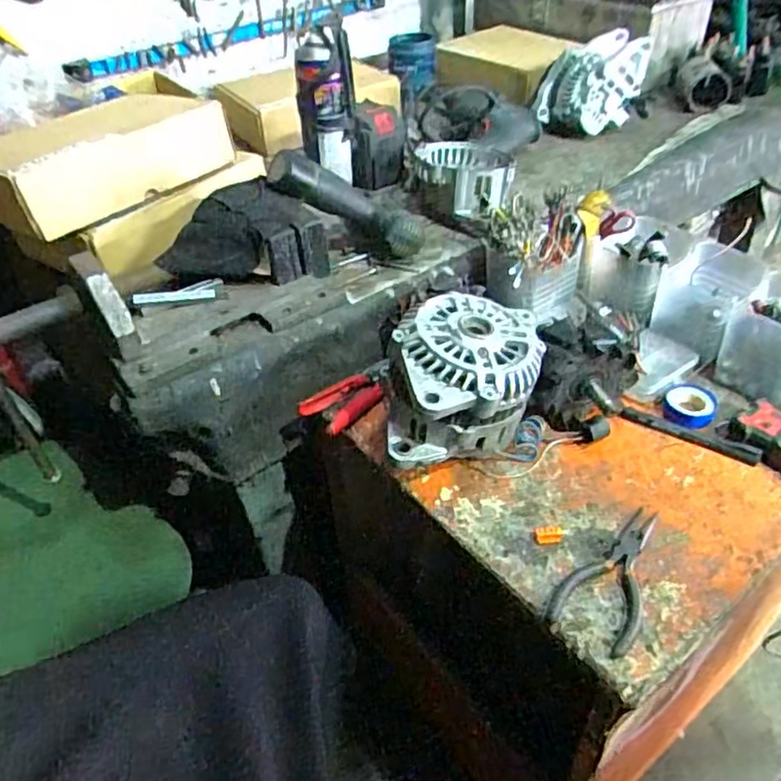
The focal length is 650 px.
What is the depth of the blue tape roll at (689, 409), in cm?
68.1
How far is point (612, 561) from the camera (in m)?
0.538
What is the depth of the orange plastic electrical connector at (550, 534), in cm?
57.6
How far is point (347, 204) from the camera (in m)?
0.745
